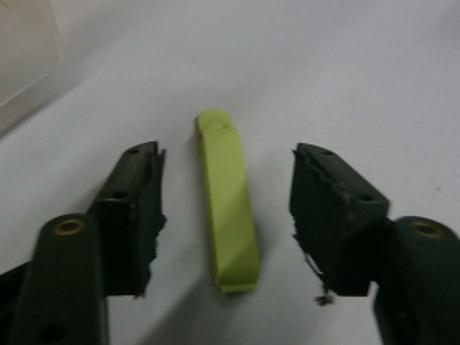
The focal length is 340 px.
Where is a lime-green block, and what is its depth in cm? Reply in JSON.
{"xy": [235, 252], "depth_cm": 10.3}
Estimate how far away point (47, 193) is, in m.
0.116
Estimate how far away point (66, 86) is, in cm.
13.7
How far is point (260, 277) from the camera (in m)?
0.110
